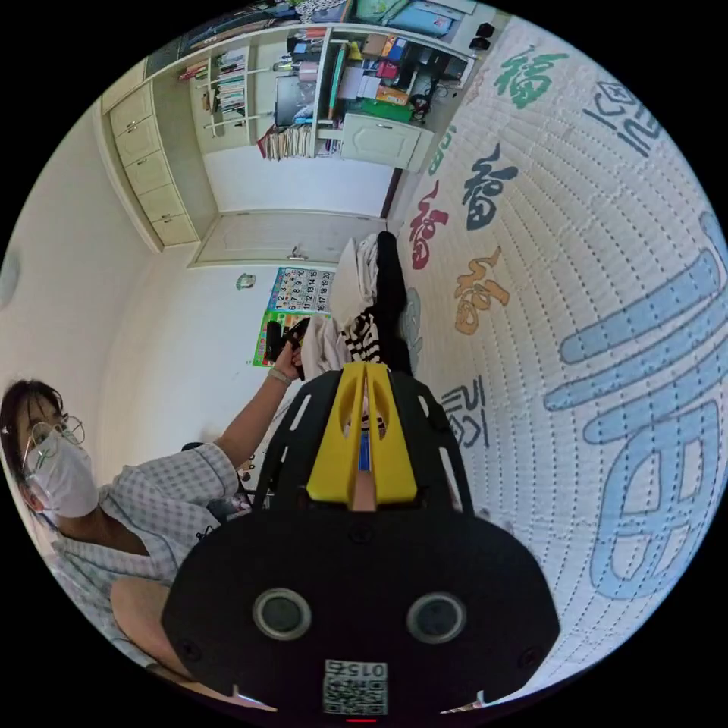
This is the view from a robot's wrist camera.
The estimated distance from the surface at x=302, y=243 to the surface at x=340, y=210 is sixty-seven centimetres.
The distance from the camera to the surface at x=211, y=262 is one hundred eighty-four centimetres.
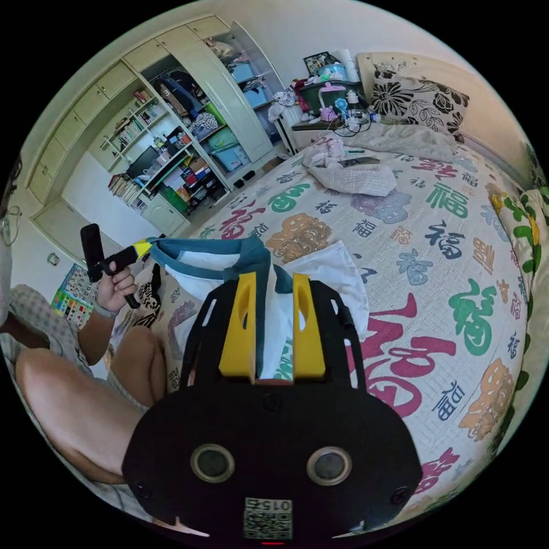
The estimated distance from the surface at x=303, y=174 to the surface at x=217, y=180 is one hundred eighty-three centimetres.
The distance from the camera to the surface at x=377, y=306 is twenty-eight centimetres.
